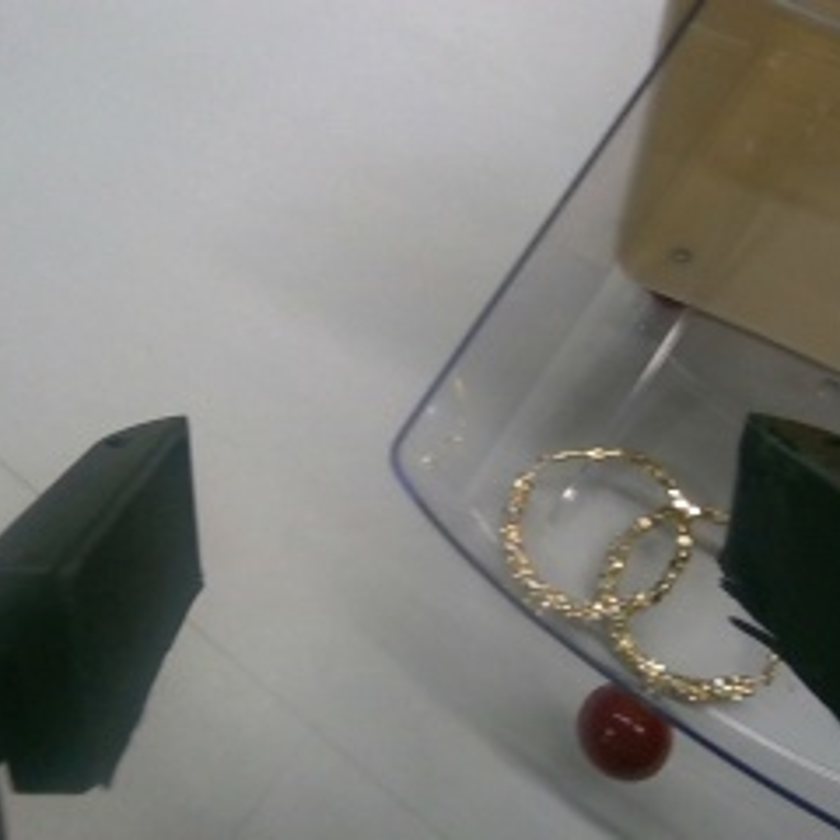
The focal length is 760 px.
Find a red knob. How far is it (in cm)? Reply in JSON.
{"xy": [624, 733], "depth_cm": 13.6}
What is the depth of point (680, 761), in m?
0.163
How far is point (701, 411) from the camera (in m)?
0.201
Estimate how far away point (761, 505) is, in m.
0.092
